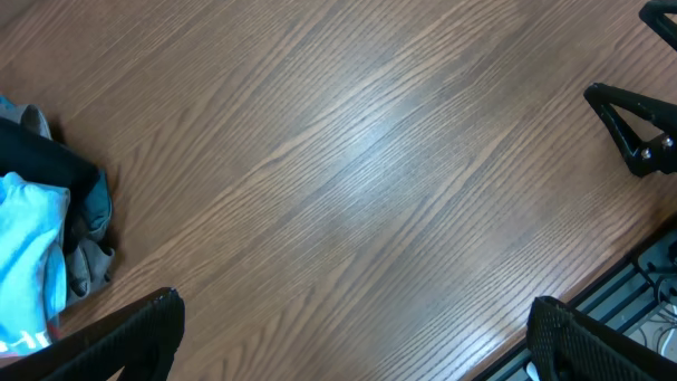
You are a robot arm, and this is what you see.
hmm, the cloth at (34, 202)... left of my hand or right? left
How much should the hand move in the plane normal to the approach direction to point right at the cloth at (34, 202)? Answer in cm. left 30.0 centimeters; down 9.2 centimeters
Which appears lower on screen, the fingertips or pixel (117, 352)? pixel (117, 352)
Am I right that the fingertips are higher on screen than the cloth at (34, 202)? no
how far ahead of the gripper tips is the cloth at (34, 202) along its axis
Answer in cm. 21.7 centimeters
